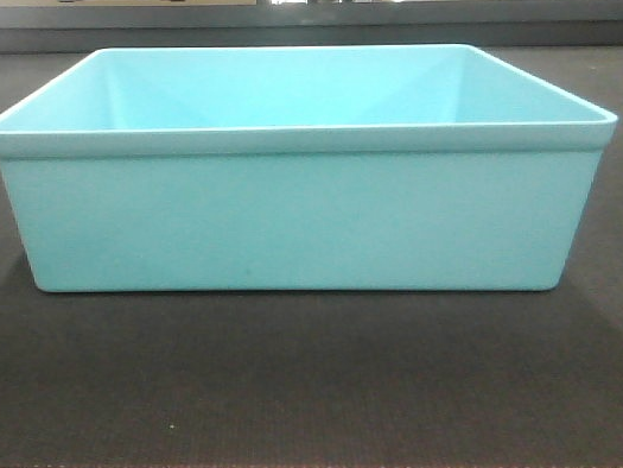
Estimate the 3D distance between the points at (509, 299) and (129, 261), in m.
0.213
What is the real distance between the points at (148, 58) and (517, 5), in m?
0.768
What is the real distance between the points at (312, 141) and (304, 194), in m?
0.030
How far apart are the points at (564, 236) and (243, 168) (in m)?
0.176
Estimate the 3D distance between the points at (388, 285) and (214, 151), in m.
0.124
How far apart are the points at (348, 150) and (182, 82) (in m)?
0.260
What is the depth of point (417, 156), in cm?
29.4
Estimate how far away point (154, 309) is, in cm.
32.7
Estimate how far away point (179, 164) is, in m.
0.301
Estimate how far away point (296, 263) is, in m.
0.324
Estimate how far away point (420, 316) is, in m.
0.314
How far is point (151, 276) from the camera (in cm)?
33.0
